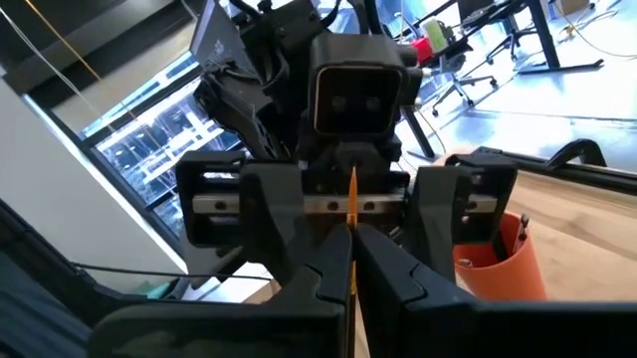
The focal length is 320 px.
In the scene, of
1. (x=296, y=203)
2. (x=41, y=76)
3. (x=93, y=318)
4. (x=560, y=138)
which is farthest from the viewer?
(x=41, y=76)

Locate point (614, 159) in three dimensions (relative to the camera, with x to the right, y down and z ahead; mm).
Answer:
(1471, -98, 1625)

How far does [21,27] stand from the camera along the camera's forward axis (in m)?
2.77

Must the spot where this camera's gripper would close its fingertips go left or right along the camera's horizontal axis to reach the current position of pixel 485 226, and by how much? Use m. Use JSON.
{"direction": "right", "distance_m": 0.084}

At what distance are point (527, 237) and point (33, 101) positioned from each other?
13.060 ft

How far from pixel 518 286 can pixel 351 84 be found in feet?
0.90

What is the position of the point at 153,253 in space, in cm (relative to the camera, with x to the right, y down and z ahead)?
(-176.1, 76.1, 328.8)

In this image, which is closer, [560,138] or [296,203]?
[296,203]

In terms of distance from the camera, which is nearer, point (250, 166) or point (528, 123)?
point (250, 166)

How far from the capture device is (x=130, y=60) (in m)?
3.11

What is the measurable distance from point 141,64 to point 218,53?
8.585 feet

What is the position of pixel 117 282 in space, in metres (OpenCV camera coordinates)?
(-2.113, 1.059, 3.252)

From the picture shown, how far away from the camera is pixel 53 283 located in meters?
0.47

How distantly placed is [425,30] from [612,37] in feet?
6.15

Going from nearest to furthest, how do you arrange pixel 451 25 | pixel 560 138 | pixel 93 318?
pixel 93 318, pixel 560 138, pixel 451 25

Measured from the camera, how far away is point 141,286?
3.31 m

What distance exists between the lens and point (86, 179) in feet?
9.95

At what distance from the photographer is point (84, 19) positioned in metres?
2.85

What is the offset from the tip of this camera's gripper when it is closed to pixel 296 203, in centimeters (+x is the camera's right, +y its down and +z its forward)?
(-2.4, -0.7, 3.8)

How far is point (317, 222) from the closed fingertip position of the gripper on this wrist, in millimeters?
73

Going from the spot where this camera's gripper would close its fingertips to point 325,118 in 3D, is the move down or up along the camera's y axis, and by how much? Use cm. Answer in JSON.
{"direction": "up", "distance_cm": 5.1}

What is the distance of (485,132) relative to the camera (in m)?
2.59

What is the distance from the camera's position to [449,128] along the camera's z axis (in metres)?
3.02

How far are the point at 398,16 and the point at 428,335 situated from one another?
152.10 inches

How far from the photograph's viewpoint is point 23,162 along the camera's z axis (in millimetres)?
2852

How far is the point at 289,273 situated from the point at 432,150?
2802mm

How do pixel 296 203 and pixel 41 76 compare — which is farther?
pixel 41 76
